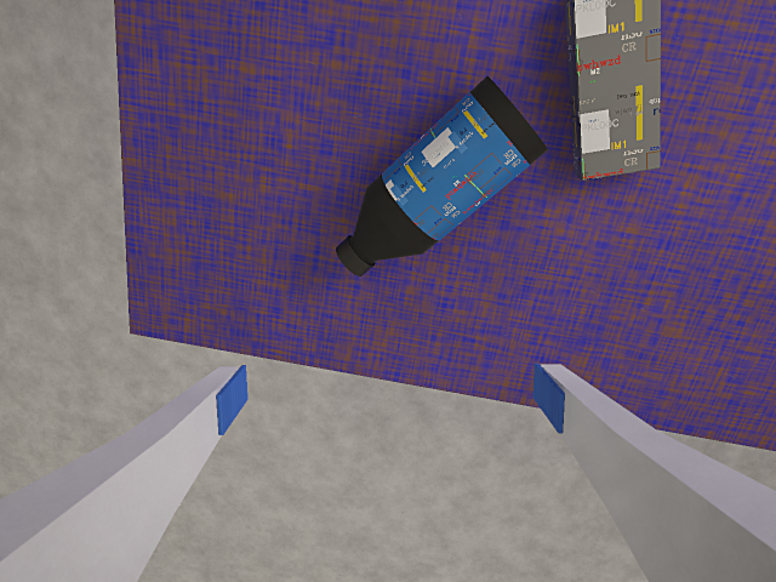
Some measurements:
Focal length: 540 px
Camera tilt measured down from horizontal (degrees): 67
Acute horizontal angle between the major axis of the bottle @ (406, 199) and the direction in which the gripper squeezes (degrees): 43
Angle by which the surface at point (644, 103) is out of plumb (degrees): 90
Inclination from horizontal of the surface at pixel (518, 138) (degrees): 15
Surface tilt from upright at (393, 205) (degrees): 66
